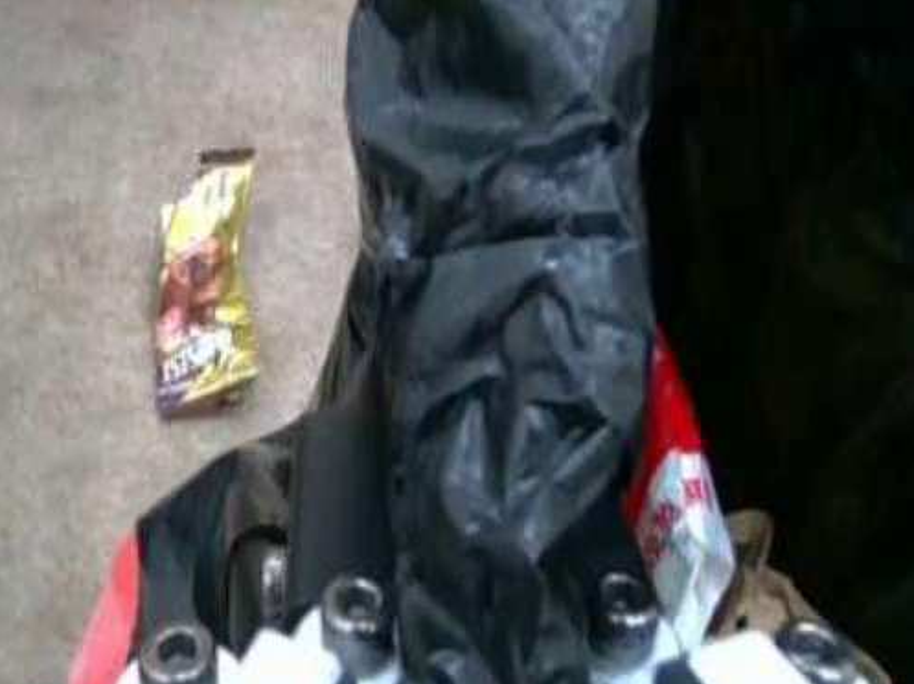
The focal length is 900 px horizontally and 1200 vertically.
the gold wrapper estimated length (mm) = 186
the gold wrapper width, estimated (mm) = 69
